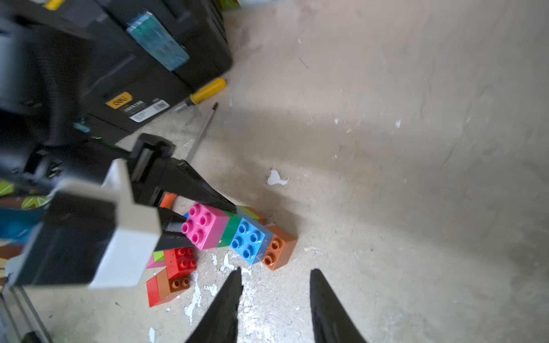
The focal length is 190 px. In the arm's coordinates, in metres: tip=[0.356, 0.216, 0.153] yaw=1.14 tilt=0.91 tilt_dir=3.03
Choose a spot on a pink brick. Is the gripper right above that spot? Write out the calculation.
Pink brick: at (203, 227)
Spot straight below the gripper: (321, 265)
Gap right in the picture ≈ -0.088 m
Gap up in the picture ≈ 0.031 m
Picture right, in the arm's axes = (cos(yaw), sin(yaw)) = (cos(1.14), sin(1.14)) = (0.418, 0.909)
Picture up, in the arm's axes = (-sin(yaw), cos(yaw)) = (-0.909, 0.418)
Move = gap right × picture right + gap up × picture up = -0.088 × (0.418, 0.909) + 0.031 × (-0.909, 0.418) = (-0.065, -0.067) m
New position = tip + move = (0.356, 0.216) + (-0.065, -0.067) = (0.291, 0.149) m
Distance to move = √((-0.065)² + (-0.067)²) = 0.093 m
Lined up (within 0.02 m)? 0.093 ≥ 0.02, so no
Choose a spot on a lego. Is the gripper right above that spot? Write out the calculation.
Lego: at (180, 257)
Spot straight below the gripper: (321, 265)
Gap right in the picture ≈ -0.186 m
Gap up in the picture ≈ 0.005 m
Picture right, in the arm's axes = (cos(yaw), sin(yaw)) = (cos(1.14), sin(1.14)) = (0.418, 0.909)
Picture up, in the arm's axes = (-sin(yaw), cos(yaw)) = (-0.909, 0.418)
Move = gap right × picture right + gap up × picture up = -0.186 × (0.418, 0.909) + 0.005 × (-0.909, 0.418) = (-0.082, -0.167) m
New position = tip + move = (0.356, 0.216) + (-0.082, -0.167) = (0.274, 0.049) m
Distance to move = √((-0.082)² + (-0.167)²) = 0.186 m
Lined up (within 0.02 m)? 0.186 ≥ 0.02, so no
